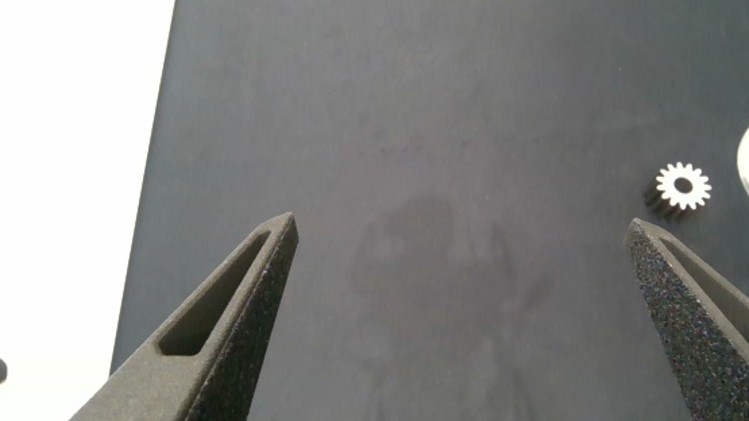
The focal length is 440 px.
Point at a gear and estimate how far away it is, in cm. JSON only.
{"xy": [678, 190], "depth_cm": 35.9}
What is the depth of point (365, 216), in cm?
38.0
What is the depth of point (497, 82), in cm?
42.6
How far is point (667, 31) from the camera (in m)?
0.443
